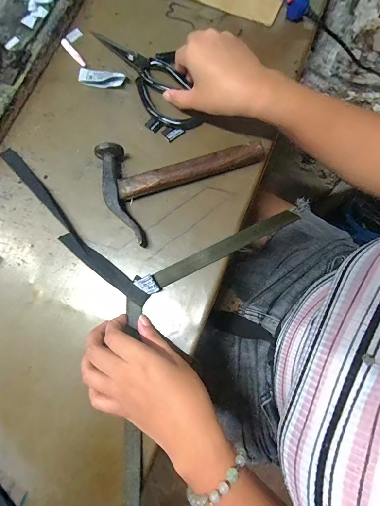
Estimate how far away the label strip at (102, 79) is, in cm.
36.0
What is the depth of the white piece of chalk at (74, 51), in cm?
36.8
